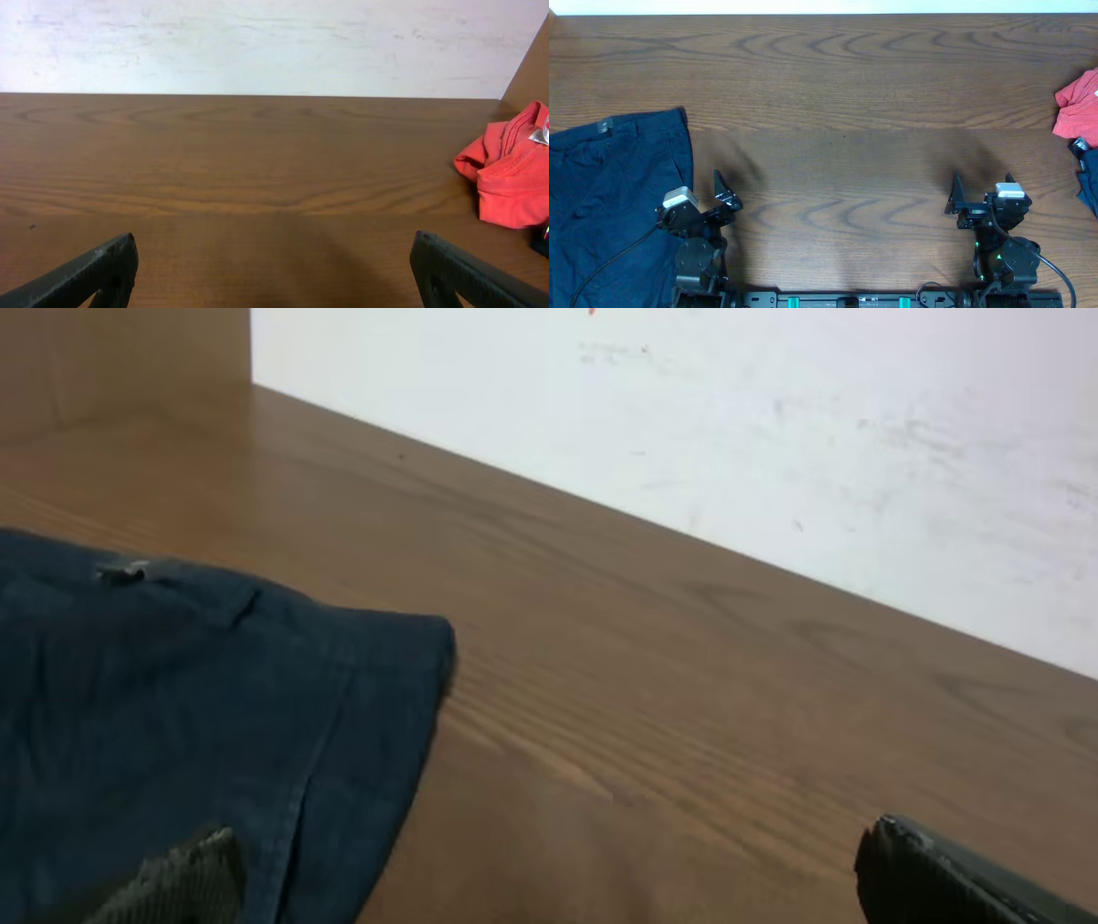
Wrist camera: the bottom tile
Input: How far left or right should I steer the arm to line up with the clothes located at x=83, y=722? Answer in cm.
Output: Estimate: 19.9 cm left.
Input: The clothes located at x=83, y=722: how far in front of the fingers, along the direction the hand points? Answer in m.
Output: Approximately 0.158 m.
